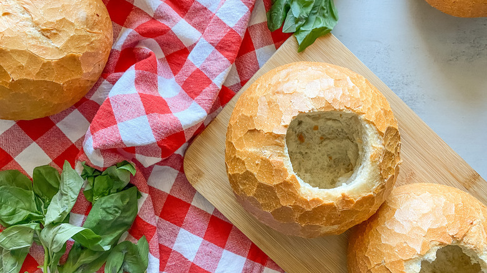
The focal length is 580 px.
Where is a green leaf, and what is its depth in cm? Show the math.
Position in the image: (67, 232)
Endpoints: (40, 234), (109, 246)
Size in the image = sqrt((109 - 40)^2 + (246 - 234)^2) = 70 px
Actual size ≈ 6.2 cm
Distance from the camera = focal length * actual size / size in the image = 580 * 6.2 / 70 = 51.4 cm
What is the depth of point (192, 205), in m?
0.564
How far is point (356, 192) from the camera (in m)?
0.465
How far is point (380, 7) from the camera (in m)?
0.575
